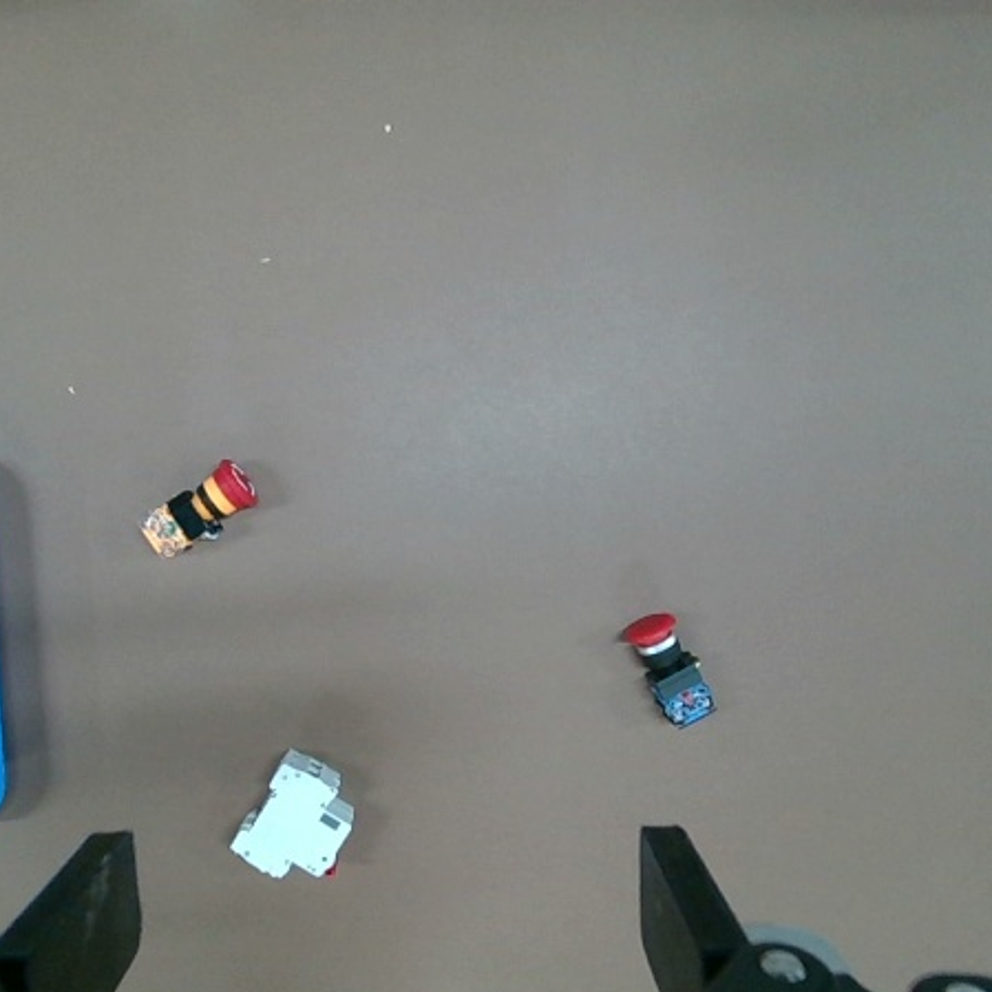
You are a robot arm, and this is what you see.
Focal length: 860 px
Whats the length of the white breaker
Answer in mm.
84 millimetres

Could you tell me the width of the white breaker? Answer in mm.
59 millimetres

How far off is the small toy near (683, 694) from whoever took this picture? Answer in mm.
614 millimetres

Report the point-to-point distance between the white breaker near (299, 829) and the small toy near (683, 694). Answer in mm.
289 millimetres

